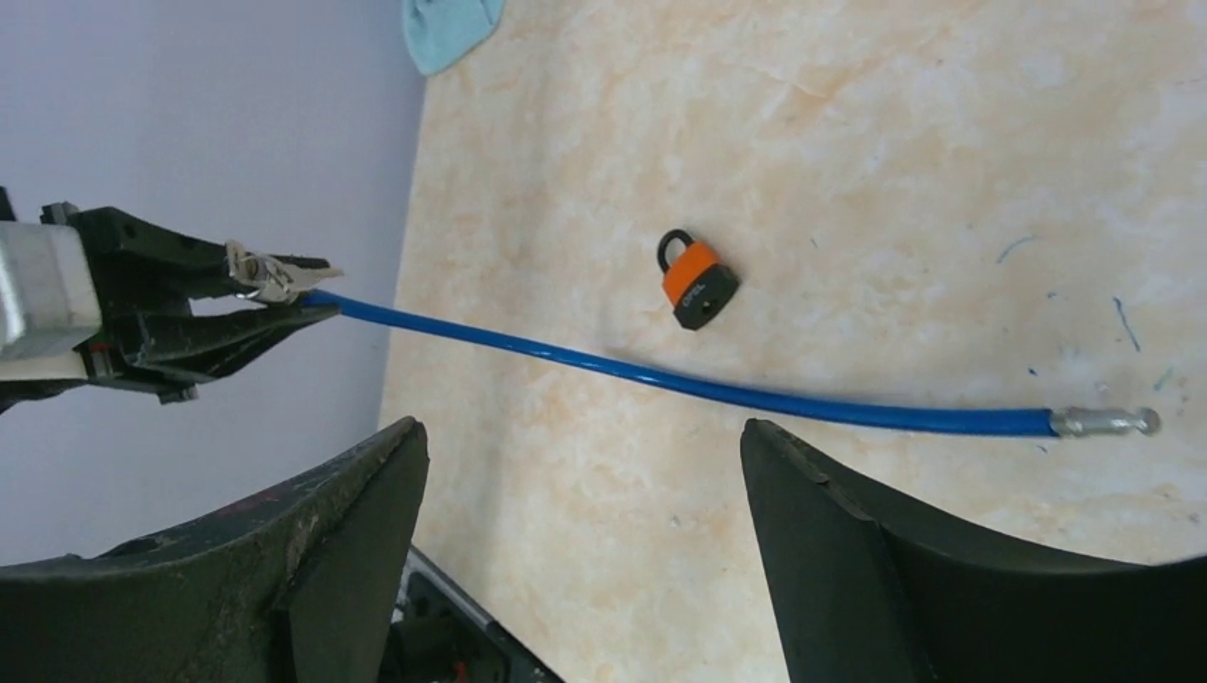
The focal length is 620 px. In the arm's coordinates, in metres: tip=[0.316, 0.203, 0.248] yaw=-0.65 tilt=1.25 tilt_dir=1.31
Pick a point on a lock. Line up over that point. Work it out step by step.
Lock: pixel (702, 283)
Where the gripper would land: (942, 453)
Error right in the image ≈ -0.122 m
Error up in the image ≈ 0.108 m
Image right, in the arm's axes = (cos(yaw), sin(yaw)) = (cos(-0.65), sin(-0.65)) = (0.796, -0.605)
Image up, in the arm's axes = (-sin(yaw), cos(yaw)) = (0.605, 0.796)
Move = error right * image right + error up * image up = -0.122 * (0.796, -0.605) + 0.108 * (0.605, 0.796) = (-0.032, 0.160) m
Goal = tip + move = (0.316, 0.203) + (-0.032, 0.160) = (0.284, 0.363) m
Distance to move = sqrt((-0.032)^2 + 0.160^2) = 0.163 m
Lined up before moving (within 0.02 m)? 0.163 >= 0.02, so no
